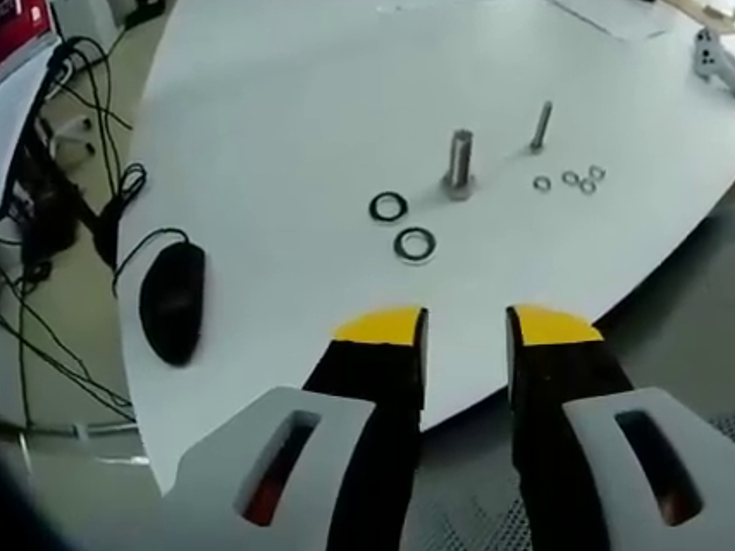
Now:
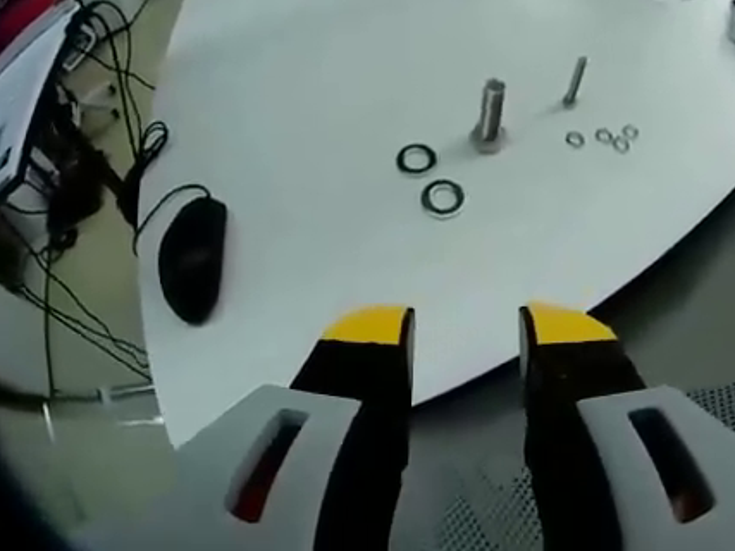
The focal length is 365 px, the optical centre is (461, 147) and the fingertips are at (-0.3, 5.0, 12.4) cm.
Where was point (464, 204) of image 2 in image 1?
[436, 250]
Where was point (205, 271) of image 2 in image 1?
[186, 314]
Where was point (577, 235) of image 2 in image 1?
[547, 275]
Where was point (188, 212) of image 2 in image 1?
[167, 255]
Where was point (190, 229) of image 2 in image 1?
[169, 273]
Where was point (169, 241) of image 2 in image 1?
[149, 284]
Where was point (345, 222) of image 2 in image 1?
[320, 269]
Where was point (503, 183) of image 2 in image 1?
[473, 228]
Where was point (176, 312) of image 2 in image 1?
[157, 353]
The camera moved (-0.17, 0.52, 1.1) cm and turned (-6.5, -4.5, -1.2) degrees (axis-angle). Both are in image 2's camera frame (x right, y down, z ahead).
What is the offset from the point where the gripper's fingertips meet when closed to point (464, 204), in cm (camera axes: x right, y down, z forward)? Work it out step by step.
In image 1: (436, 250)
Lens distortion: small
Corrected for the turn = (436, 250) rotated by (6.5, 4.5, 1.2) degrees = (463, 206)
Shift in y = 206 − 204 = 2 px, too small to triangulate
Depth ≈ 29.4 cm
Right of the camera = (x − centre x) × depth ÷ focal length = (464 − 461) × 29.4 ÷ 365 = 0.2 cm
Down from the camera = (y − centre y) × depth ÷ focal length = (204 − 147) × 29.4 ÷ 365 = 4.6 cm
From the fingertips = (right, down, depth) − fingertips = (0.2, 4.6, 29.4) − (-0.3, 5.0, 12.4) = (0.5, -0.4, 17.0) cm
Between the fingers? no
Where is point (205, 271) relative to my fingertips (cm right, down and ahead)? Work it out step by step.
In image 1: (186, 314)
Lens distortion: too large to triangulate
Depth ≈ 22.2 cm
Right of the camera ≈ -20.1 cm
Down from the camera ≈ 9.6 cm
From the fingertips = (right, down, depth) − fingertips = (-20.1, 9.6, 22.2) − (-0.3, 5.0, 12.4) = (-19.8, 4.6, 9.8) cm
Between the fingers? no
